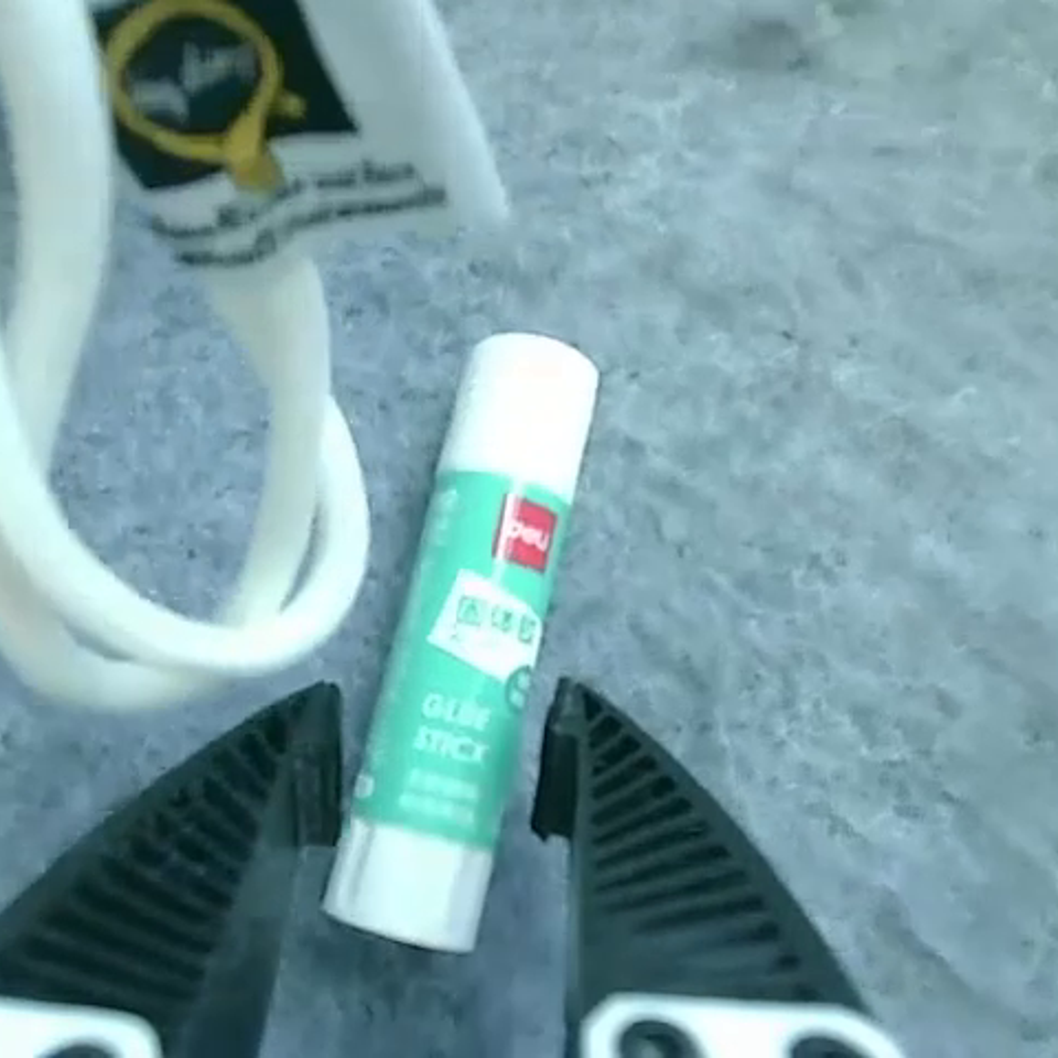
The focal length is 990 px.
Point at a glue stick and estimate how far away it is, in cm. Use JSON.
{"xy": [413, 869], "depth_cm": 12.3}
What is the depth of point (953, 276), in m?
0.153
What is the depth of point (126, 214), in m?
0.177
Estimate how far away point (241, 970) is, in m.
0.090
